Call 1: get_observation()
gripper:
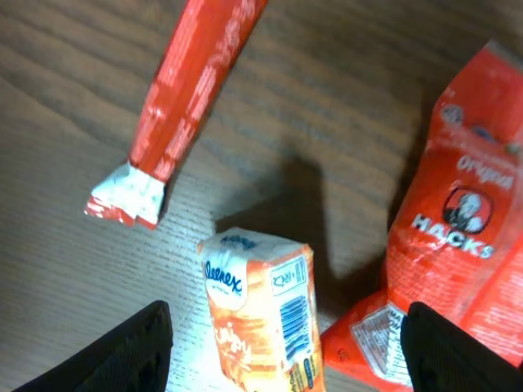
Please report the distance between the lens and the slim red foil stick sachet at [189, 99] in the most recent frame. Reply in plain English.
Maybe 15.7 cm.
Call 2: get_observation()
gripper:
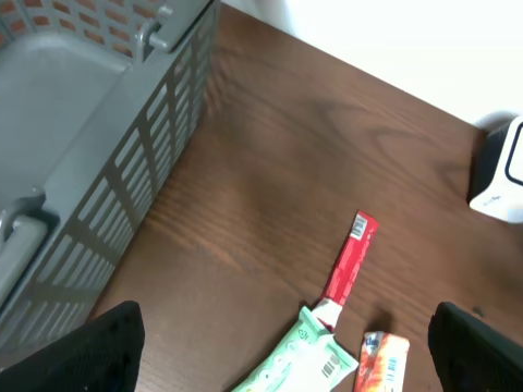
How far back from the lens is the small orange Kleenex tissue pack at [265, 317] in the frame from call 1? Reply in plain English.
Estimated at 13.3 cm.
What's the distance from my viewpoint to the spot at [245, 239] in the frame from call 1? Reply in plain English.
The camera is 15.0 cm from the spot at [245, 239] in the frame from call 1.
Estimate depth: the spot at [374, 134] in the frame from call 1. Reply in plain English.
Roughly 16.6 cm from the viewpoint.
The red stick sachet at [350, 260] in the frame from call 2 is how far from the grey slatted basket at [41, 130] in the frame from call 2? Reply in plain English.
roughly 38.8 cm
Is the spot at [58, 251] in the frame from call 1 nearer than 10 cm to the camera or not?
No.
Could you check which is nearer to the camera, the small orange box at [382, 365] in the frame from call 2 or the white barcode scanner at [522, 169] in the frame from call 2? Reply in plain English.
I'd say the small orange box.
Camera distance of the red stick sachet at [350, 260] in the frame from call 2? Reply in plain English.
Estimated at 42.7 cm.
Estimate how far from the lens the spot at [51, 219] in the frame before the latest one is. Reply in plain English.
Its depth is about 18.9 cm.
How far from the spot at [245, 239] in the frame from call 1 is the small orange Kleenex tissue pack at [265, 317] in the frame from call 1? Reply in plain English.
Straight line: 3.3 cm.
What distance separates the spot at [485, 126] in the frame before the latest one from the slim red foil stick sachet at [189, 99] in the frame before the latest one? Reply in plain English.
Estimated: 12.3 cm.
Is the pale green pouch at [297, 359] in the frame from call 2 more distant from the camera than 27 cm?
Yes.
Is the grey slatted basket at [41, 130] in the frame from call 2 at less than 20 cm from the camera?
No.
